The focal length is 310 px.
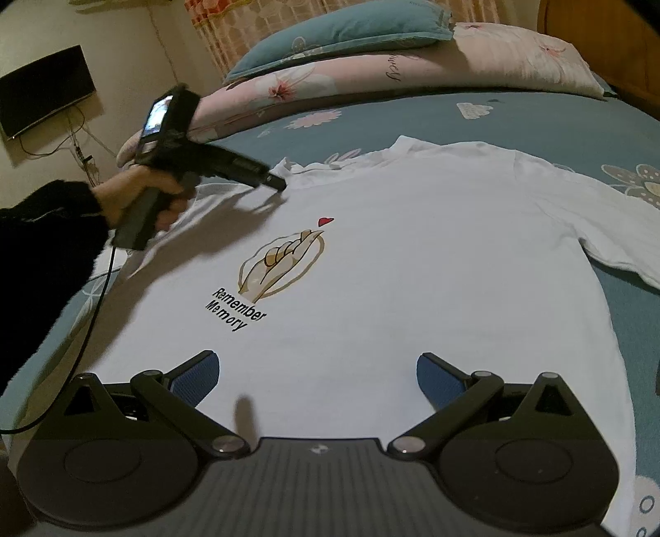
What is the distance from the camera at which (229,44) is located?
1.937 meters

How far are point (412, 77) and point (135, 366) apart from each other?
793mm

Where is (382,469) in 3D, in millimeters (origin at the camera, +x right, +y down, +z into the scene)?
(12, 35, 50)

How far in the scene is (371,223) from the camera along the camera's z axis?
24.4 cm

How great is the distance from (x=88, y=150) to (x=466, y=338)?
2.222 meters

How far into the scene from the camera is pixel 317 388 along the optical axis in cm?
15.1

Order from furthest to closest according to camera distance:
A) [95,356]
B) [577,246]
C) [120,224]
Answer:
[120,224]
[95,356]
[577,246]

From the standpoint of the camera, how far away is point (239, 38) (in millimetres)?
1878

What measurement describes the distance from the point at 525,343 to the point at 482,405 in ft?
0.268

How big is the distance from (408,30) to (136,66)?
2261mm

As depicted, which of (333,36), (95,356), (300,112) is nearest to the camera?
(95,356)

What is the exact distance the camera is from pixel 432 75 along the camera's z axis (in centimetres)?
58.5

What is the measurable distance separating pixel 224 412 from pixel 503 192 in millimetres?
260

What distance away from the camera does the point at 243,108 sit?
2.727 ft

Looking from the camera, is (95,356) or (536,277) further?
(95,356)

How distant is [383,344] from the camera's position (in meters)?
0.158

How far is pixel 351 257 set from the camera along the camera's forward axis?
0.220 metres

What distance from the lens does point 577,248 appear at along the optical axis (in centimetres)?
14.2

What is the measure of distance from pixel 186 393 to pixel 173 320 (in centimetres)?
15.7

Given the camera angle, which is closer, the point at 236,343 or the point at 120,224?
the point at 236,343

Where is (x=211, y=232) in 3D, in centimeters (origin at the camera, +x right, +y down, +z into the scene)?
(-12.6, -6.0, 33.9)

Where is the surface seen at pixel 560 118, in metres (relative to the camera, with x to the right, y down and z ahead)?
(0.411, -0.283, 0.345)
